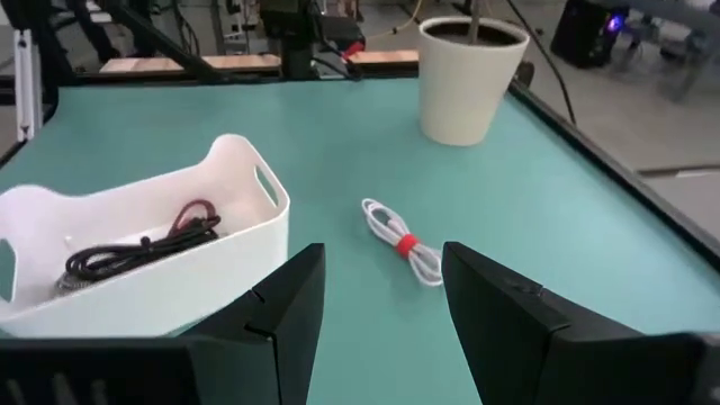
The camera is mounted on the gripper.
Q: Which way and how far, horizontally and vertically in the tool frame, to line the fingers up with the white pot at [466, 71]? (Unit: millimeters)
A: Shift 114 millimeters to the right and 47 millimeters up.
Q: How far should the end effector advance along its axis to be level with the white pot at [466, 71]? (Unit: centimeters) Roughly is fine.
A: About 35 centimeters, forward only.
